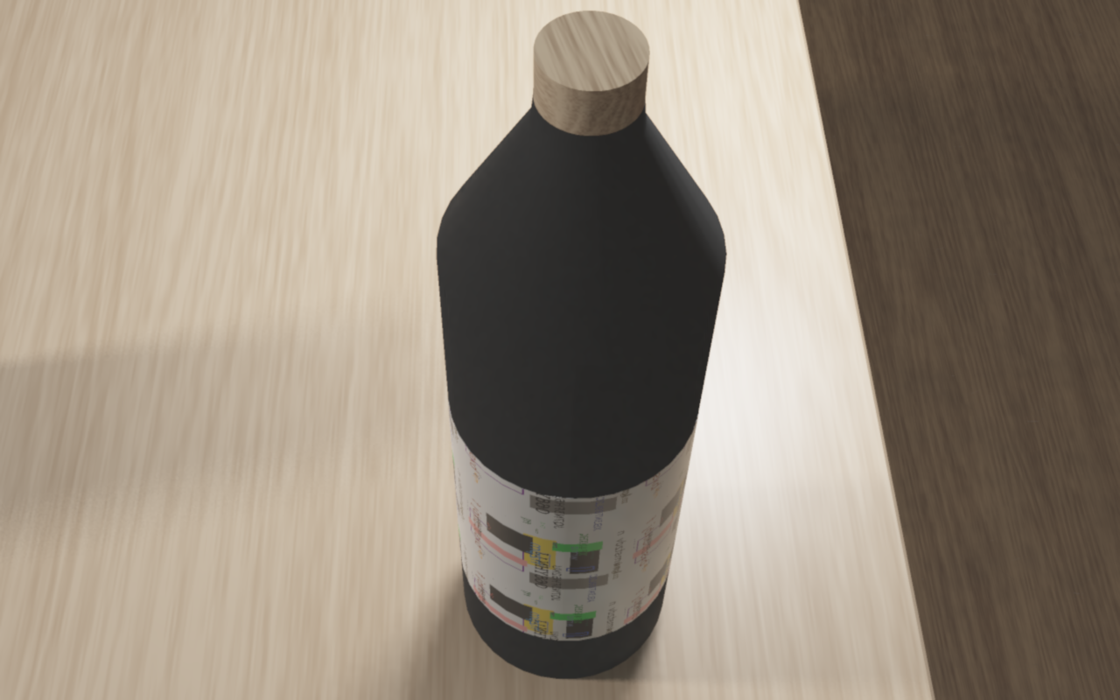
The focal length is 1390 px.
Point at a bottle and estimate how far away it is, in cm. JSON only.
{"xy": [576, 356], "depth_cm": 39.4}
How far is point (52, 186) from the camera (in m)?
0.738
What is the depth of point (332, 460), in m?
0.644
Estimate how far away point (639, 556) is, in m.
0.510
